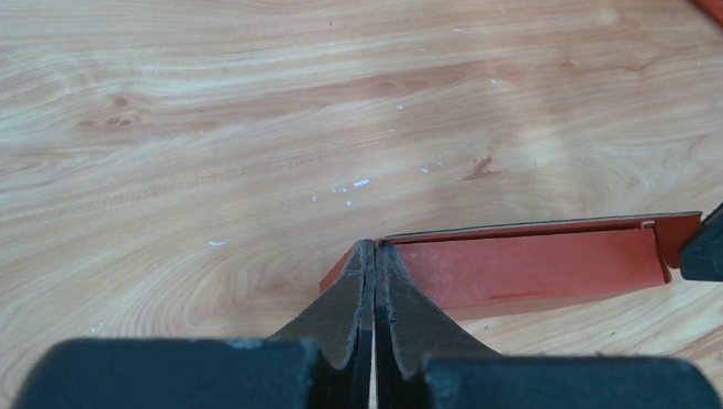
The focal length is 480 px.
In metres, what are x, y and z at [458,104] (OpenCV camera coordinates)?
(0.059, -0.060, 0.285)

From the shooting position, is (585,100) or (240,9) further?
(585,100)

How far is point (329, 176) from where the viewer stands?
0.822ft

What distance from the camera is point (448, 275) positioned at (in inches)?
6.23

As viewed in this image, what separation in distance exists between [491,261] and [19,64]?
23.5cm

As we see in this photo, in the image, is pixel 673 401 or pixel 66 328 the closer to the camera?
pixel 673 401

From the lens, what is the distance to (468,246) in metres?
0.161

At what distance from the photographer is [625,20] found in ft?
1.140

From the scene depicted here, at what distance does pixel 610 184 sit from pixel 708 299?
0.094 metres

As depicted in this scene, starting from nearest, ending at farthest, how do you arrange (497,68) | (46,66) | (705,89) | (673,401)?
1. (673,401)
2. (46,66)
3. (497,68)
4. (705,89)

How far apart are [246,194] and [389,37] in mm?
131

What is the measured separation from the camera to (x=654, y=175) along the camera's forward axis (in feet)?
1.012

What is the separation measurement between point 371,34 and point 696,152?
244 mm

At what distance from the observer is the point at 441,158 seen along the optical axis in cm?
27.1

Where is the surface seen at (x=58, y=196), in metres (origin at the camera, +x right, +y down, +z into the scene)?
(-0.135, -0.004, 0.216)

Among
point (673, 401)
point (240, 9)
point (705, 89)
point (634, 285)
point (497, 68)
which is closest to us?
point (673, 401)

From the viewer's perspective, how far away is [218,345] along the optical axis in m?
0.034

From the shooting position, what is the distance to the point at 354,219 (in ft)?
0.810

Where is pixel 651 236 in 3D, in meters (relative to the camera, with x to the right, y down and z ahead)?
(0.111, 0.012, 0.177)

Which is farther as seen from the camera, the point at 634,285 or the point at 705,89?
the point at 705,89

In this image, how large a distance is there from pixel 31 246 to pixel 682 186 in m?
0.376

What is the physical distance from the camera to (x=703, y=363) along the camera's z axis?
27.3cm
